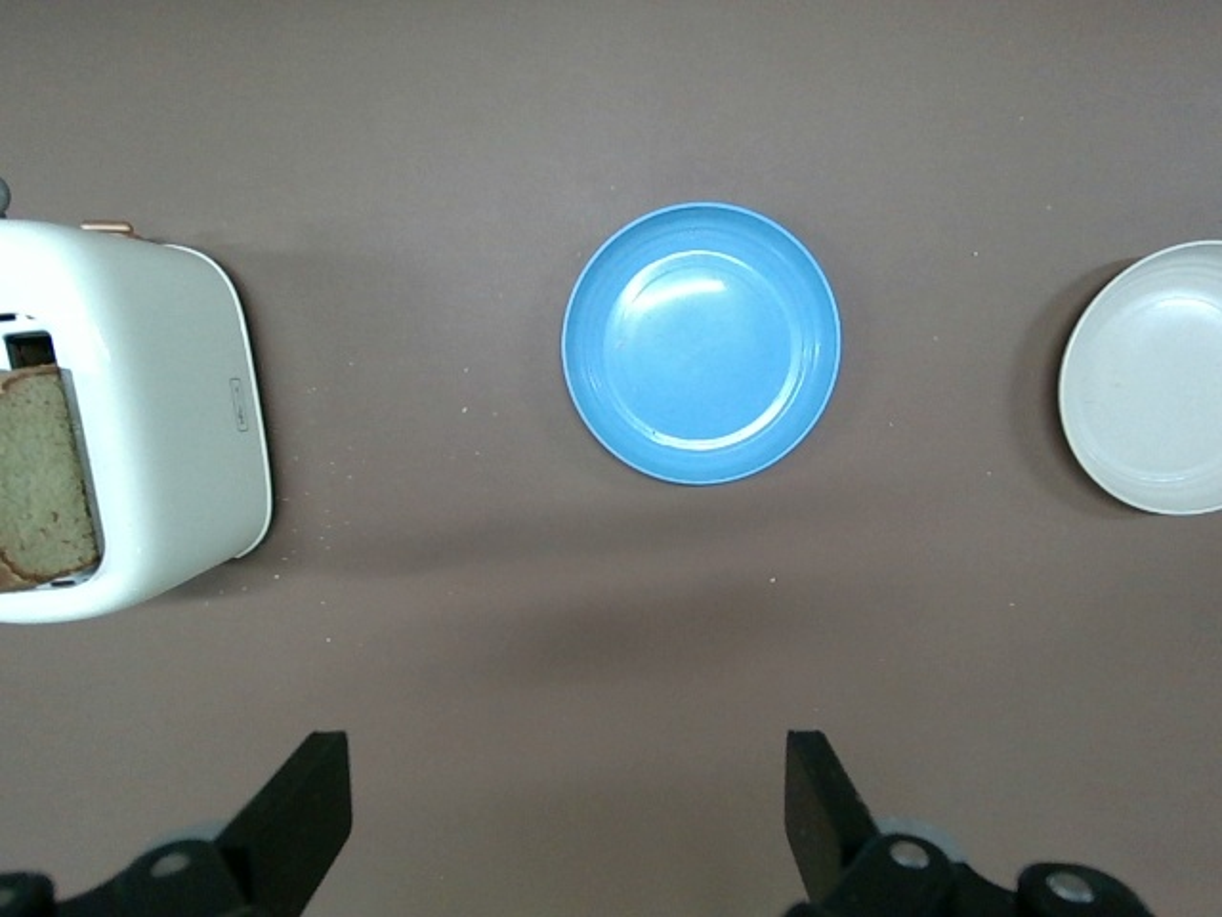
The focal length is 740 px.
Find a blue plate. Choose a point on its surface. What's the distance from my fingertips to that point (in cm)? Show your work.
Where the fingertips would meet: pixel (570, 746), depth ≈ 16.4 cm
Blue plate: pixel (701, 323), depth ≈ 54.0 cm
Forward = object depth - fingertip depth = 54.0 - 16.4 = 37.6 cm
Right of the fingertips ≈ 7.2 cm
Down from the fingertips ≈ -16.6 cm
Distance = sqrt(forward^2 + right^2 + down^2) = sqrt(37.6^2 + 7.2^2 + (-16.6)^2) = 41.7 cm
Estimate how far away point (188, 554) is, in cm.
45.5
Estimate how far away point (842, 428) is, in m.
0.56
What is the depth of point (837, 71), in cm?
52.4
